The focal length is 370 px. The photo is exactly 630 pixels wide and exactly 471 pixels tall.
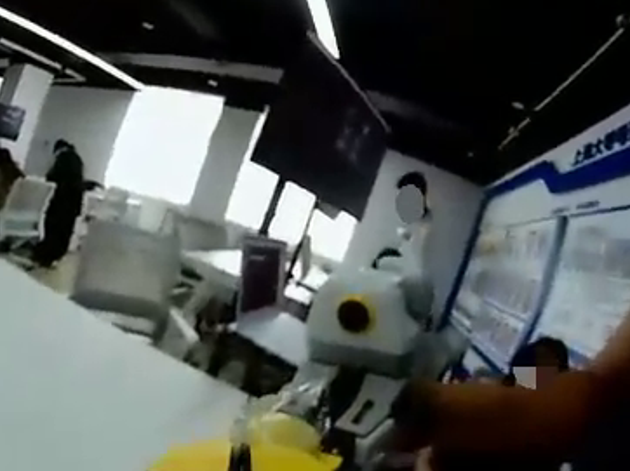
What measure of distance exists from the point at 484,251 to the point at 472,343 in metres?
1.142

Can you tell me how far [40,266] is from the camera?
9.380 feet

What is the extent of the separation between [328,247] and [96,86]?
15.243ft

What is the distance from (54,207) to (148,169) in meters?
2.276

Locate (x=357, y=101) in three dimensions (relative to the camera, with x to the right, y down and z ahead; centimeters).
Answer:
(13.5, -38.9, 102.7)

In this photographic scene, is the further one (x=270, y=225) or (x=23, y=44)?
(x=23, y=44)

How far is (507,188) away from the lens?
3.594 meters

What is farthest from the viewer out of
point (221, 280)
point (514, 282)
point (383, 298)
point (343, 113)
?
point (514, 282)

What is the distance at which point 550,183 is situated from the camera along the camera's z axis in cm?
252.6

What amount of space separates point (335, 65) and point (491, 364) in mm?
2430

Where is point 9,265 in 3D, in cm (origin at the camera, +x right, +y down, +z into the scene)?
(-100.2, 7.7, 91.4)

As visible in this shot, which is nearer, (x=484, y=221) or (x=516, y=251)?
(x=516, y=251)

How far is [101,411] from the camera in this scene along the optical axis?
51.1 cm

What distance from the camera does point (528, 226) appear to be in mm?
2770

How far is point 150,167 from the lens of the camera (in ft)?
16.452

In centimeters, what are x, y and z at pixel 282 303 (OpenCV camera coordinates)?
(-10.4, 22.4, 120.4)

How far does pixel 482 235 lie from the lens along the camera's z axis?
394.2 cm

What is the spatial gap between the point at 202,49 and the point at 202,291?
3.170m

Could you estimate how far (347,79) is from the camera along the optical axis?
3.126ft

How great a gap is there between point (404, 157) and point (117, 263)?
13.173ft

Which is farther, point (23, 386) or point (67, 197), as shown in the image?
point (67, 197)

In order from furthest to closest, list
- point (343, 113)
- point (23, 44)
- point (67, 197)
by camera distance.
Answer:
point (23, 44) > point (67, 197) > point (343, 113)

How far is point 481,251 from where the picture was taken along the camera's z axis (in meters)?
3.851
